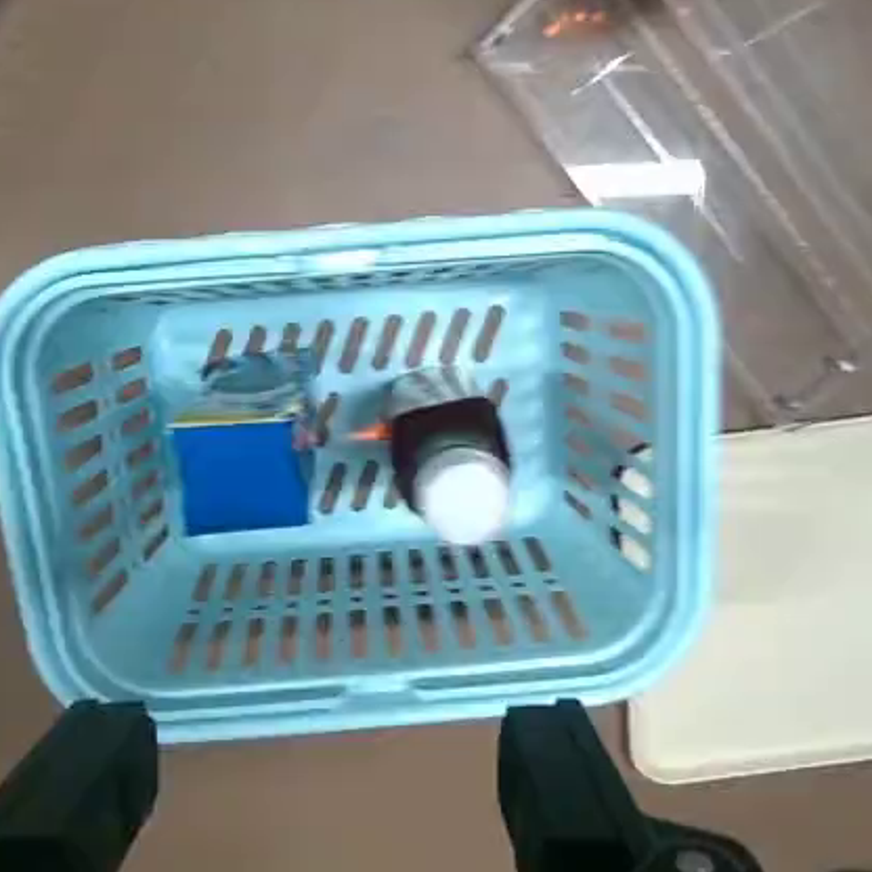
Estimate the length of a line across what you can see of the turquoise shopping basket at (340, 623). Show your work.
Real span ~ 22.9 cm
Edges: (336, 228), (374, 723)
Span in pixels = sqrt((374 - 336)**2 + (723 - 228)**2) = 496 px
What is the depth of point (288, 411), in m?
0.372
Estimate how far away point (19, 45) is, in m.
0.474
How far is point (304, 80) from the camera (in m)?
0.484
